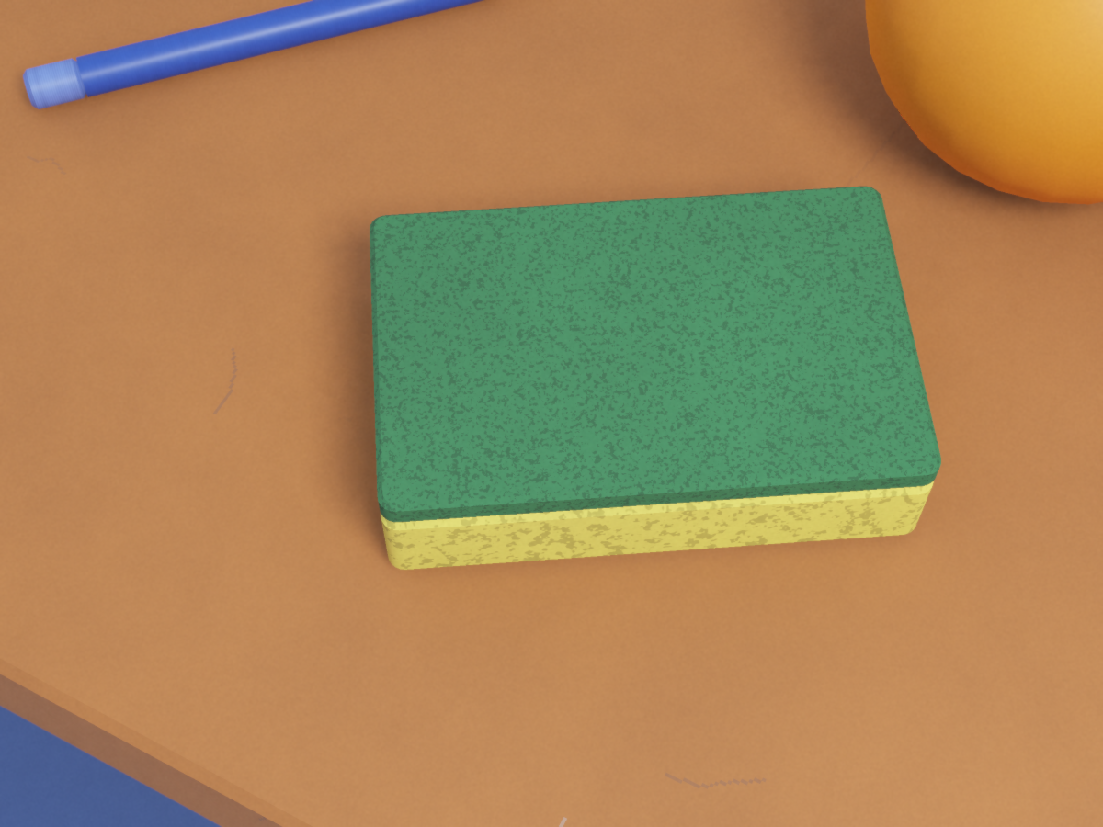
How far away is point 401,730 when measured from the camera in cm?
29.1

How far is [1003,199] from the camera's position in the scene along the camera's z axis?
0.351 m

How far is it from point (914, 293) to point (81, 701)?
6.98 inches

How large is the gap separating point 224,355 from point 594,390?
0.080 metres

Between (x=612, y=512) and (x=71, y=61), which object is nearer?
(x=612, y=512)

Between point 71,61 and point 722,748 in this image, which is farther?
point 71,61

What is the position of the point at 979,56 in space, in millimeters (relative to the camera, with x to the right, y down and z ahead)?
(77, -64, 303)

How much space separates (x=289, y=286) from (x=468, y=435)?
67 millimetres

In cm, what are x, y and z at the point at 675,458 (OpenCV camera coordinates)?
(2.1, 0.8, 29.0)

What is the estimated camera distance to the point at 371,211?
349mm

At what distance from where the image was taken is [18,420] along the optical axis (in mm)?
323

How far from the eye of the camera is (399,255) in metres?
0.312

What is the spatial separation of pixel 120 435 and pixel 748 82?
6.04 inches

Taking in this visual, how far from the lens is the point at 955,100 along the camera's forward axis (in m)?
0.312

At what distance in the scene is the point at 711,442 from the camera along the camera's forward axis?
0.291m

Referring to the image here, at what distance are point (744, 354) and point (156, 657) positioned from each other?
11.7cm

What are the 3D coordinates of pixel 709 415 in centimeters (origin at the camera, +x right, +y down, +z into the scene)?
(2.7, 0.0, 29.4)

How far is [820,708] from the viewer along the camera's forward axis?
293 millimetres

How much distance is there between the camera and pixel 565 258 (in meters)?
0.311

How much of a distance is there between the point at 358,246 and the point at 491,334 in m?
0.054

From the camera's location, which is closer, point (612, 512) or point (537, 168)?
point (612, 512)
